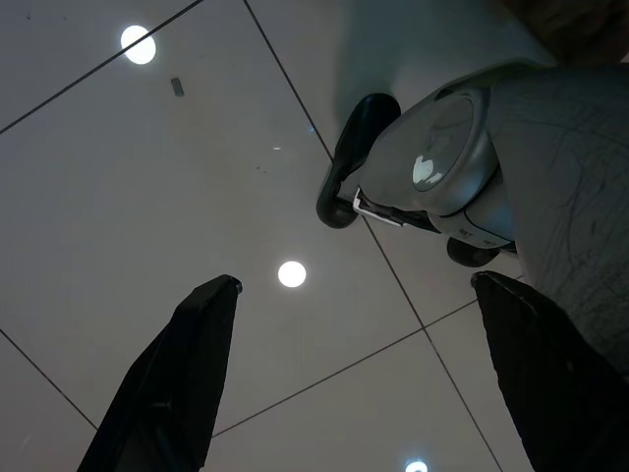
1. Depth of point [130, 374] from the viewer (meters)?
I'd estimate 0.073 meters.
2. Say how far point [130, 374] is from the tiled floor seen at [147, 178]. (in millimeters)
It's about 536 millimeters.
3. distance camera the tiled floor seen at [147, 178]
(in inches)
The tiled floor seen at [147, 178] sits about 22.0 inches away.
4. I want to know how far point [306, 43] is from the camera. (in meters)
0.539 meters, roughly.
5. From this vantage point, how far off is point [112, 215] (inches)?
I'd estimate 22.4 inches.
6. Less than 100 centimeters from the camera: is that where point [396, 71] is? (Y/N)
Y
